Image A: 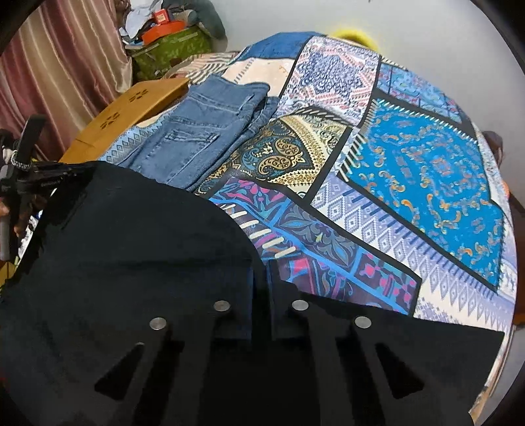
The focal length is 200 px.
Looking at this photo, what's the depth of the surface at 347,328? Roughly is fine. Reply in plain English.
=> 62 millimeters from the camera.
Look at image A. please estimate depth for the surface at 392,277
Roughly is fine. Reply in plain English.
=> That's 129 millimeters.
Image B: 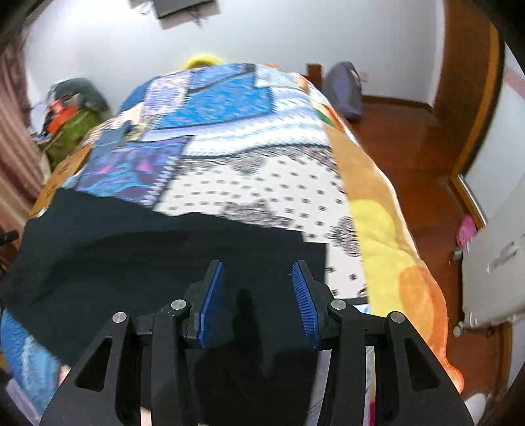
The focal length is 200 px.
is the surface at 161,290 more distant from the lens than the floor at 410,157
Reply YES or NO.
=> NO
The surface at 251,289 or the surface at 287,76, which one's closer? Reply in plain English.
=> The surface at 251,289.
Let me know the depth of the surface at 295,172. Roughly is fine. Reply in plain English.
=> Somewhere near 252 millimeters.
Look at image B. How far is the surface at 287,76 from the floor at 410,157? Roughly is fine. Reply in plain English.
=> Somewhere around 1005 millimeters.
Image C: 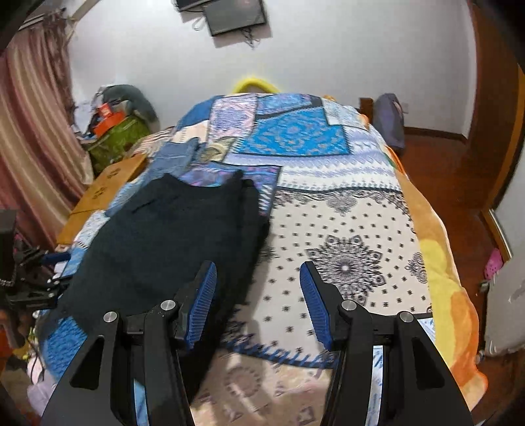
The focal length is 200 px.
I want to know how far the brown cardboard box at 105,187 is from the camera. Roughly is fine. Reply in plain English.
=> The camera is 691 millimeters from the brown cardboard box at 105,187.
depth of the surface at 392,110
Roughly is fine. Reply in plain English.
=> 1036 millimeters.
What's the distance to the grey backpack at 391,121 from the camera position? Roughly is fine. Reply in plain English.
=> I'd say 1056 millimeters.
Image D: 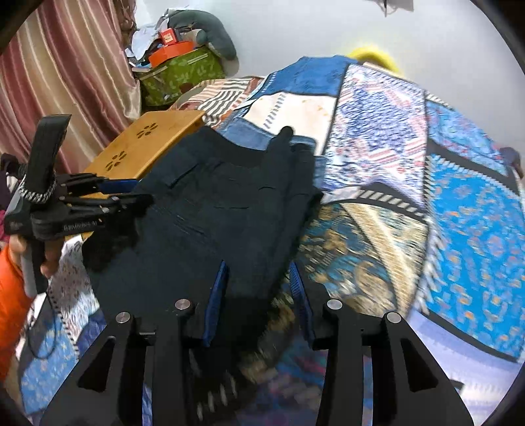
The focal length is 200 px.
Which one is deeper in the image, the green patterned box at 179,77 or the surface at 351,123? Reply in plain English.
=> The green patterned box at 179,77 is further away.
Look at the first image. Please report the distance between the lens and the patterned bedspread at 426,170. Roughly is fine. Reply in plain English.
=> Looks like 177 millimeters.
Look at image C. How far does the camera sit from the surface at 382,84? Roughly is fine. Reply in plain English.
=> I'd estimate 1069 millimeters.
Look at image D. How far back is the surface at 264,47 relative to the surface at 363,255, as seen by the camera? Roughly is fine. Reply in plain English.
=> It's 823 millimeters farther away.
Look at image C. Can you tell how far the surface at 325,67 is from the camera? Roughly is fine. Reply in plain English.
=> Roughly 1089 millimeters from the viewpoint.
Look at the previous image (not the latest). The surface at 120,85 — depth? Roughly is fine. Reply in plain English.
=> The camera is 1115 millimeters from the surface at 120,85.
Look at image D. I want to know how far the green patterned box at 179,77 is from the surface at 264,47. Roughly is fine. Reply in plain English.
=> Estimated: 572 millimeters.
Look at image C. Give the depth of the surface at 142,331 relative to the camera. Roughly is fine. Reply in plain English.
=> Depth: 63 millimeters.
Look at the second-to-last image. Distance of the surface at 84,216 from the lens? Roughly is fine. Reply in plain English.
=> 590 millimeters.
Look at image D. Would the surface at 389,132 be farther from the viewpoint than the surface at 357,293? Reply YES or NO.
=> YES
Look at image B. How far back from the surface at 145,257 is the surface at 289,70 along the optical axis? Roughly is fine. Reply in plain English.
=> by 1016 millimeters
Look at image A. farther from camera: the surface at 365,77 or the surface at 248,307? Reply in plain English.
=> My answer is the surface at 365,77.
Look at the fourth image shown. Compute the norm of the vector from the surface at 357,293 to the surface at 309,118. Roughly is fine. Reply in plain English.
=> Around 276 millimeters.
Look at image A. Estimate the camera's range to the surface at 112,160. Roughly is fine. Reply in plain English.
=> I'd say 294 millimeters.
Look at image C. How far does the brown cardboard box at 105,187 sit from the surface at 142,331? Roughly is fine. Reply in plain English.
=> About 894 millimeters, straight-line.
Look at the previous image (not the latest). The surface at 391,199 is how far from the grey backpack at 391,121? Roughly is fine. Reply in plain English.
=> Roughly 1230 millimeters in a straight line.
